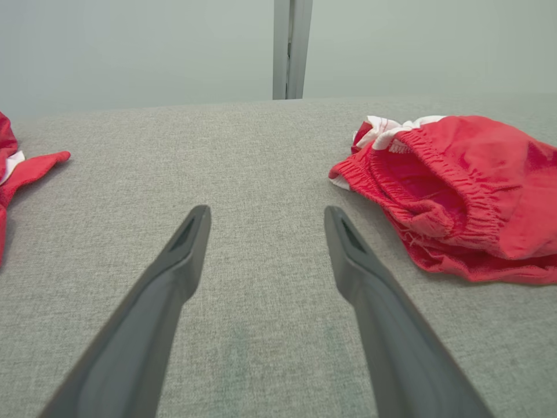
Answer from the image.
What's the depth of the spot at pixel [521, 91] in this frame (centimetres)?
79.6
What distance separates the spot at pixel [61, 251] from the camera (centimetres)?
17.2
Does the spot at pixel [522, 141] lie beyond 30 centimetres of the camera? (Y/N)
N.
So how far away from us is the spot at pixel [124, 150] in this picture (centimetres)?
26.0
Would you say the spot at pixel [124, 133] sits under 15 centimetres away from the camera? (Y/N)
N.
